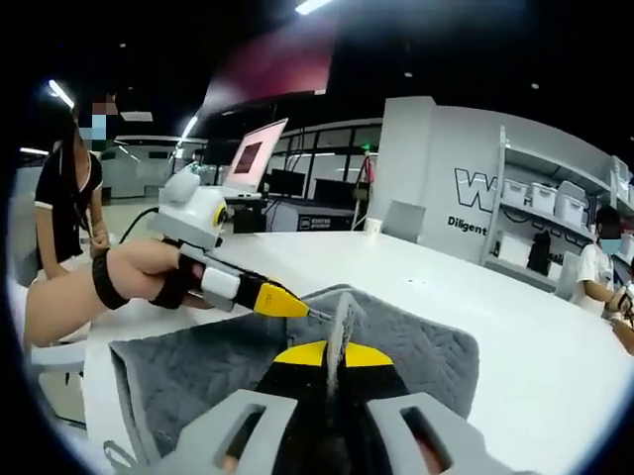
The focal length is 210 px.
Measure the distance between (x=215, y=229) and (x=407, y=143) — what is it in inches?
108.69

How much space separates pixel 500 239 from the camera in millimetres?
1663

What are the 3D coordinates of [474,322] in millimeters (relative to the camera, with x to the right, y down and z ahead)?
(274, 141, 305)

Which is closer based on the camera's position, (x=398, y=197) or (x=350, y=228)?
(x=398, y=197)

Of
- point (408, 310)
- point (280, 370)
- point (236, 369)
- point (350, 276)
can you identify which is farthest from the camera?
point (350, 276)

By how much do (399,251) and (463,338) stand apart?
1.963ft

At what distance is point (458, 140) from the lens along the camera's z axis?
2.071m

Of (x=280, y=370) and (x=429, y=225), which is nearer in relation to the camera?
(x=280, y=370)

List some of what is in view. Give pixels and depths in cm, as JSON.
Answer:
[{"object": "grey towel", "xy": [416, 347], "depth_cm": 21.1}]

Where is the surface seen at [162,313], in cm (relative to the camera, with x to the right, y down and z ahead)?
(-20.8, 8.4, 19.4)

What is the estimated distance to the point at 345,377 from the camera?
73mm

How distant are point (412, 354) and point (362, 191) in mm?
2562

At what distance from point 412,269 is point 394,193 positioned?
220.3 centimetres

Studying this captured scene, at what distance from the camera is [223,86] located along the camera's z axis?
0.555m

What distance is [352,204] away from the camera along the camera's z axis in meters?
3.128

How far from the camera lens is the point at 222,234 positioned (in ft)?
1.919

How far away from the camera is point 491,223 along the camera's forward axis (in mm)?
1501

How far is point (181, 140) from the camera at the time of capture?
4.252 m
